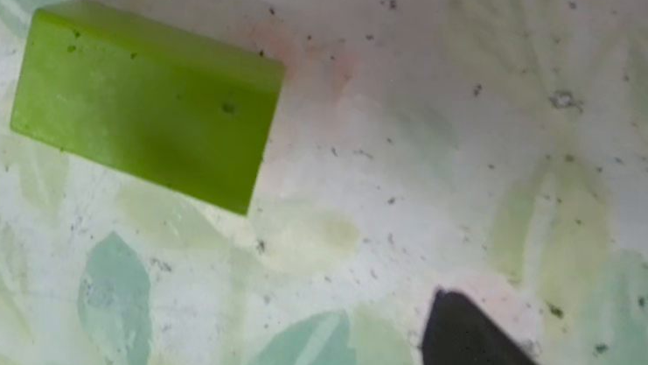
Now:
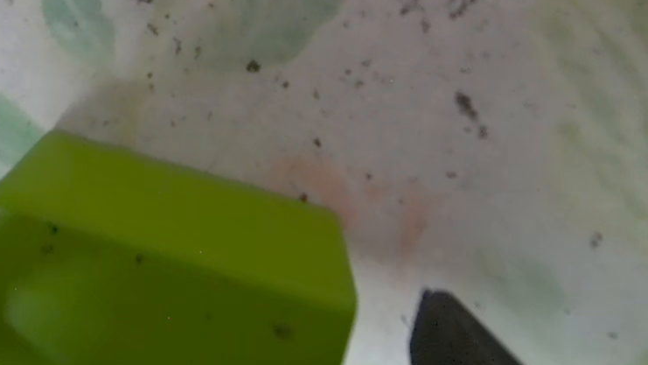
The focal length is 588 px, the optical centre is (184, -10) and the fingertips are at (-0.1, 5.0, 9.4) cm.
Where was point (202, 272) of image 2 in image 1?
[175, 67]
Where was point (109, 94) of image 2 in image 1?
out of view
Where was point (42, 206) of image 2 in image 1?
[69, 21]
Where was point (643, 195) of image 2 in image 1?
[511, 54]
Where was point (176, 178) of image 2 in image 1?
[166, 30]
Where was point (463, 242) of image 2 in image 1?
[378, 90]
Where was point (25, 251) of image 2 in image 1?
[56, 51]
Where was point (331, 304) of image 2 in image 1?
[262, 88]
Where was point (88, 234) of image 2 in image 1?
[100, 38]
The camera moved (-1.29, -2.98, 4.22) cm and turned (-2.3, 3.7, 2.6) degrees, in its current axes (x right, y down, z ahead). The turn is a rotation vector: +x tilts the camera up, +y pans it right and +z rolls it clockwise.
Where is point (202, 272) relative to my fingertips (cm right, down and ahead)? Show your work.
Same point in image 1: (175, 67)
Lens distortion: small
Without the rotation = (175, 67) rotated by (2.3, -3.7, -2.6) degrees = (140, 44)
Disparity in y = 44 - 272 = -228 px
Pixels from centre = 44 - (-10) = 54 px
Depth = (focal length * move down - pixels from centre * move ahead) / disparity = (588 * (-2.98) - 54 * 4.22) / (-228) = (-1752.24 - 227.88) / (-228) = -1980.12 / (-228) = 8.7 cm
Right of the camera ~ 0.3 cm
Down from the camera ~ 3.9 cm
From the fingertips = (right, down, depth) - fingertips = (0.3, 3.9, 8.7) - (-0.1, 5.0, 9.4) = (0.4, -1.1, -0.7) cm
Would the fingertips close on that exact spot? maybe
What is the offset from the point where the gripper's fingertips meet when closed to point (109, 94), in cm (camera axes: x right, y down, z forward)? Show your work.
Same point in image 1: out of view, so can't triangulate
Depth ~ 12.0 cm
Right of the camera = (x - centre x) * depth / focal length = (109 - 184) * 12.0 / 588 = -1.5 cm
Down from the camera = (y - centre y) * depth / focal length = (94 - (-10)) * 12.0 / 588 = 2.1 cm
From the fingertips = (right, down, depth) - fingertips = (-1.5, 2.1, 12.0) - (-0.1, 5.0, 9.4) = (-1.4, -2.9, 2.6) cm
Would the fingertips close on that exact spot? no
